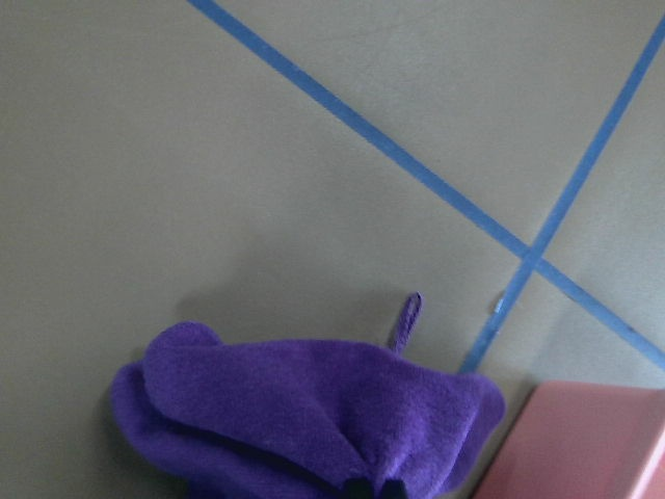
Estimate the distance between the camera and the spot at pixel x=411, y=180. (Unit: centimeters) Digits only.
29.1
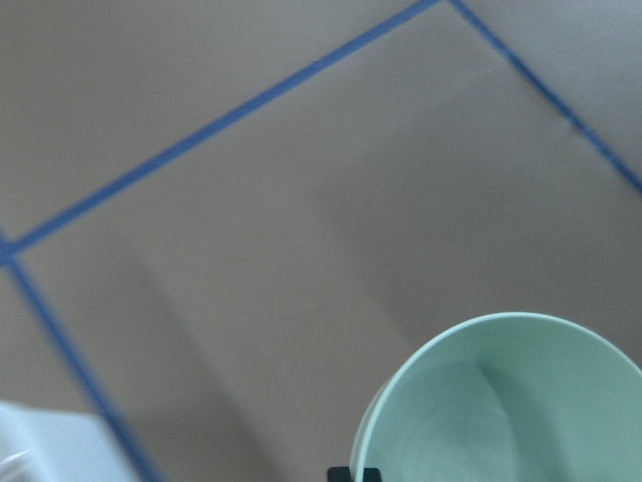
Estimate the distance between the camera and the spot at pixel x=43, y=67. (Unit: centimeters) Digits only.
39.4
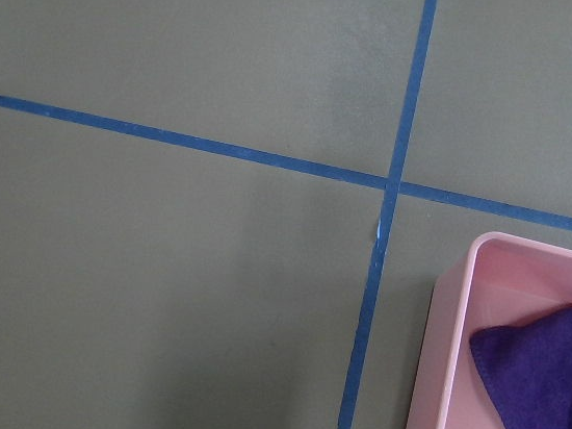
Estimate the distance between the camera and the spot at pixel x=329, y=207. (Unit: centimeters) Digits only.
36.9
